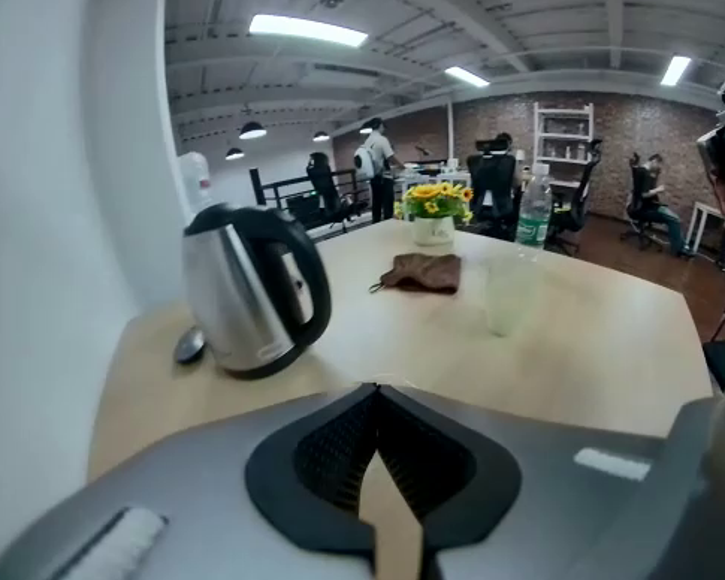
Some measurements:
point (420, 254) range from camera ... 53.1cm
point (358, 338) range from camera ... 34.2cm
point (289, 248) range from camera ... 24.2cm
point (423, 96) range from camera ... 416.5cm
point (286, 286) range from camera ... 28.0cm
point (347, 341) range from camera ... 33.8cm
point (423, 96) → point (286, 286) length ... 617.5cm
